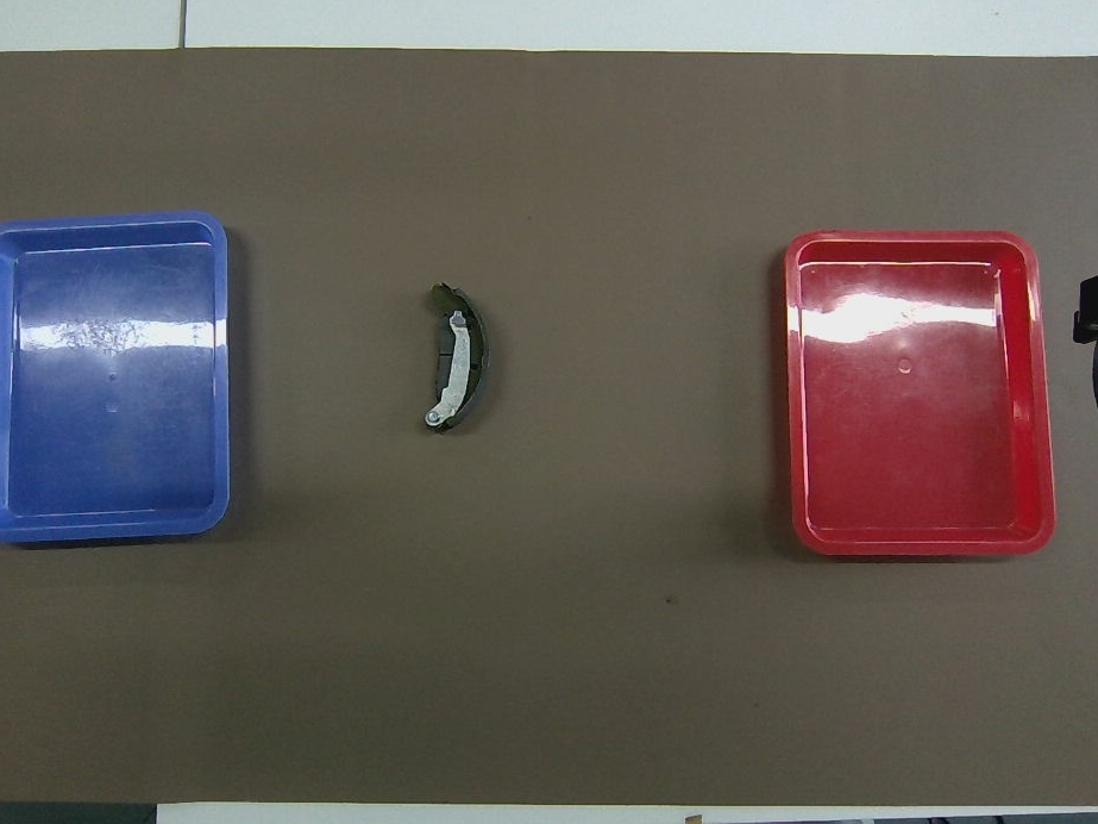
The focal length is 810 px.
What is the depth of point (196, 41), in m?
0.905
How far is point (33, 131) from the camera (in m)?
0.892
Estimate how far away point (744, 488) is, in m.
0.848
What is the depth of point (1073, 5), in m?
0.913
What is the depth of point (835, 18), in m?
0.909
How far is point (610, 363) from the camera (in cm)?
86.4
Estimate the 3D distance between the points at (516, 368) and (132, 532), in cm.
42.0
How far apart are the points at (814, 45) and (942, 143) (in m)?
0.176
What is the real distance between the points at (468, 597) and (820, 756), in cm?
38.6
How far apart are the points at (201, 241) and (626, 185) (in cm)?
45.9
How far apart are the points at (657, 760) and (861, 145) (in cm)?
68.3
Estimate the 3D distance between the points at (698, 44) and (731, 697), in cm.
69.6
